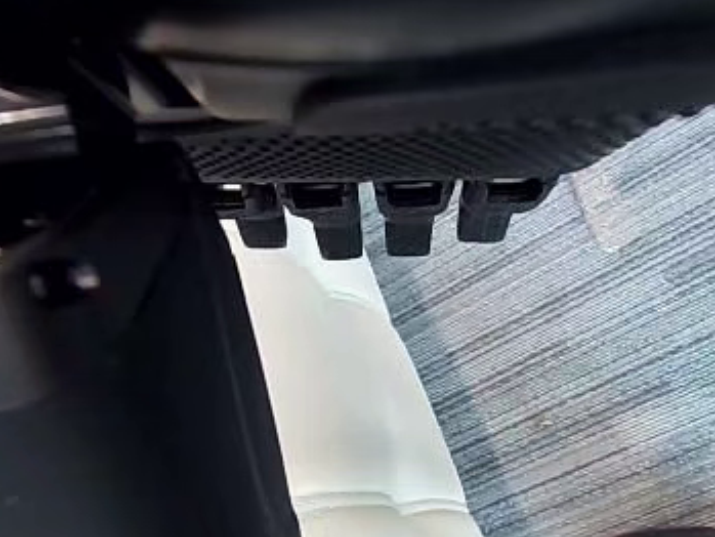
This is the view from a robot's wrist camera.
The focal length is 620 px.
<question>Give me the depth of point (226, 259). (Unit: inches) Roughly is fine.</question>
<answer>3</answer>
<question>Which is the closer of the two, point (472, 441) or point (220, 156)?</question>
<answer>point (220, 156)</answer>
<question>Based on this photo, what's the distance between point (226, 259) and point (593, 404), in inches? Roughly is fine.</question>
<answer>23</answer>
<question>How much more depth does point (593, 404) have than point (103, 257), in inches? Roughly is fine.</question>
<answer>21</answer>
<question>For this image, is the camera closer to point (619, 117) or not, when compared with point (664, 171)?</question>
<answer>Yes</answer>
